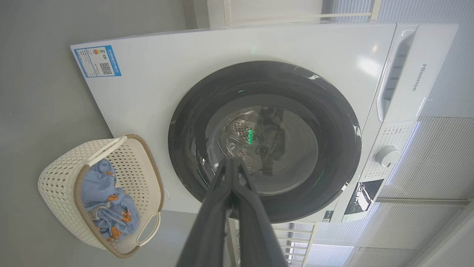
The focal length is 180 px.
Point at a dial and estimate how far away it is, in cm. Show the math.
Location: (387, 156)
Opposite edges: (380, 164), (395, 148)
Apparent span = sqrt((395 - 380)**2 + (164 - 148)**2) = 22 px
Actual span ~ 5.1 cm
Depth = focal length * actual span / apparent span = 180 * 5.1 / 22 = 41.7 cm
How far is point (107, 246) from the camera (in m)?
0.372
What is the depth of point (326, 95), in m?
0.355
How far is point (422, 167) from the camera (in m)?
1.490
